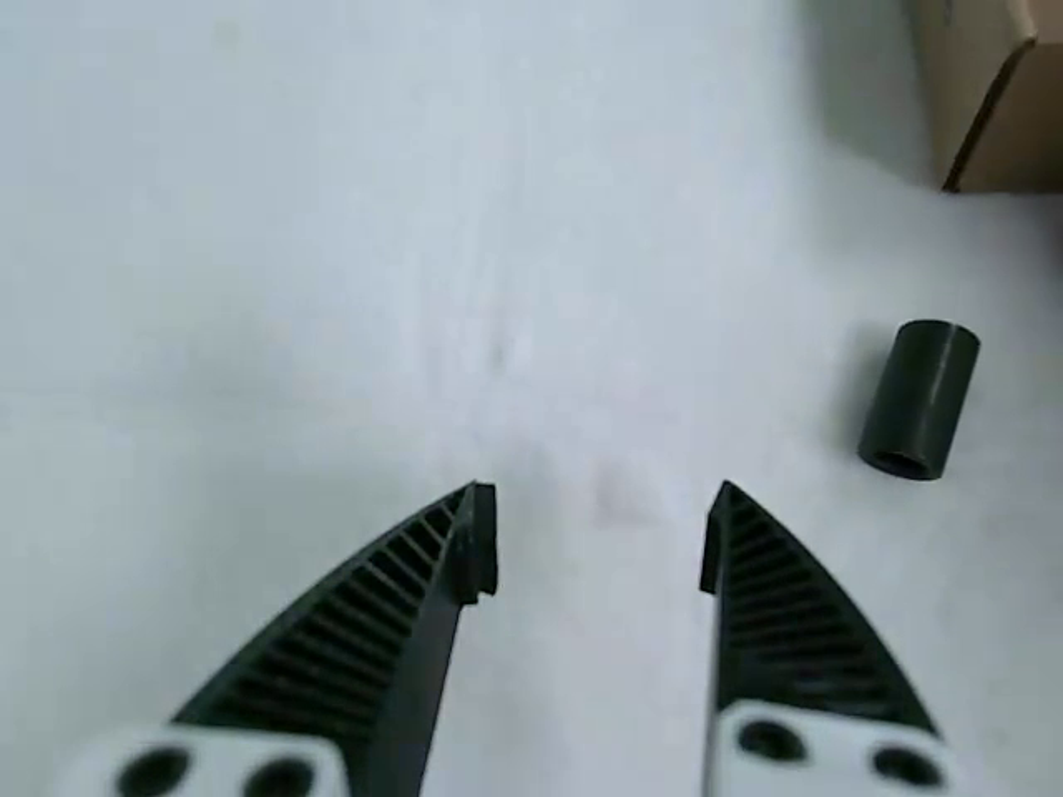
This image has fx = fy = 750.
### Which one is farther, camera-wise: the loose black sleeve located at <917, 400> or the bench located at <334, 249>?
the bench

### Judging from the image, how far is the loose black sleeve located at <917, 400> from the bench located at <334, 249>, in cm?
around 16.5 cm

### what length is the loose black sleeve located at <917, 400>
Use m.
around 0.036 m

